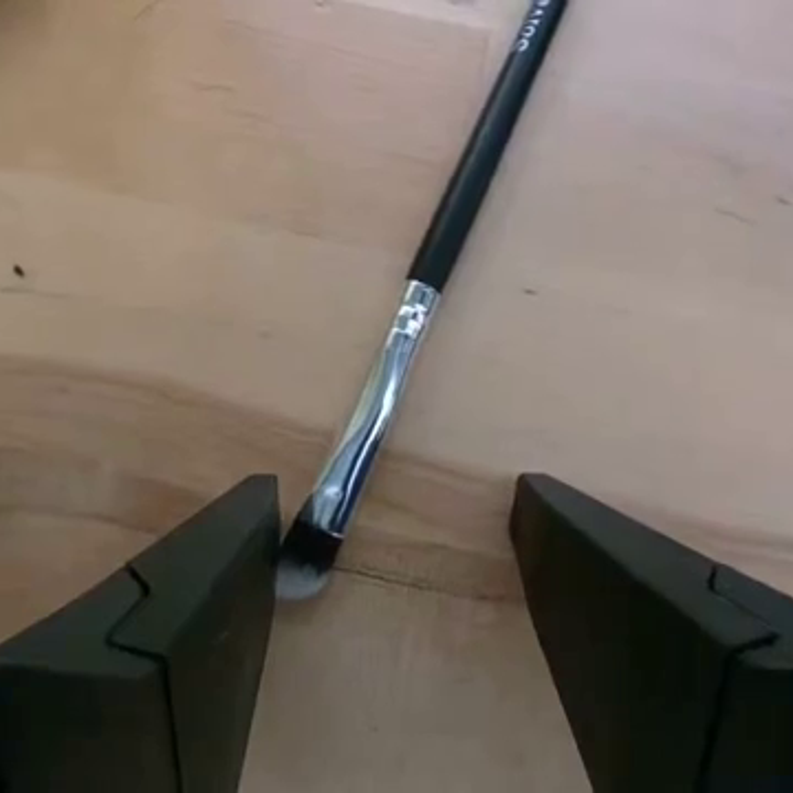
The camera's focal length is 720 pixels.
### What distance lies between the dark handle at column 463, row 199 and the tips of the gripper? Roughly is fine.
roughly 5 cm

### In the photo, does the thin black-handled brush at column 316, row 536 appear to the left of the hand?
Yes.

